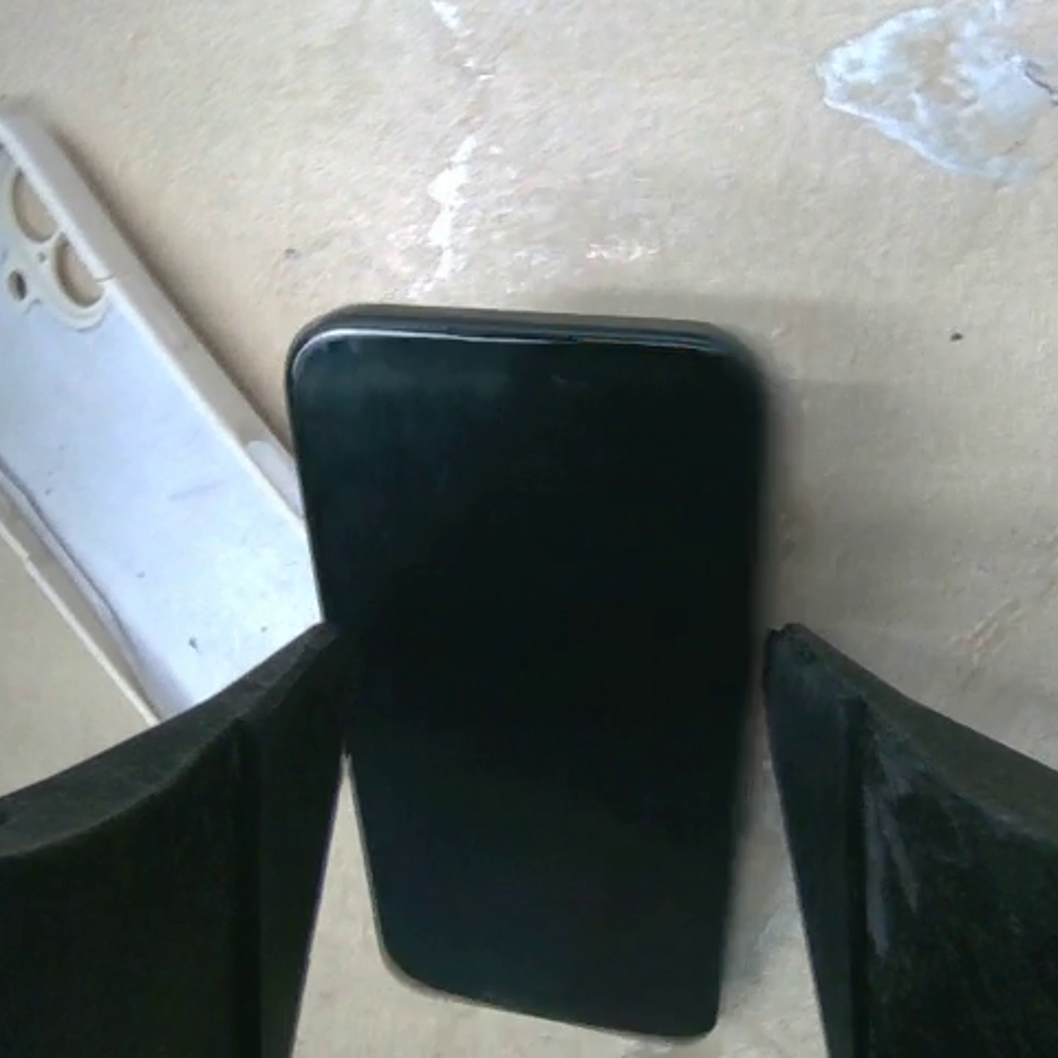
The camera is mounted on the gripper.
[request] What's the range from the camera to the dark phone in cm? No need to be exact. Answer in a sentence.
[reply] The camera's distance to the dark phone comes out to 13 centimeters.
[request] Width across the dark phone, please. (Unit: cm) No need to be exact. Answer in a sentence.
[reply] Side to side, the width of the dark phone is about 6 centimeters.
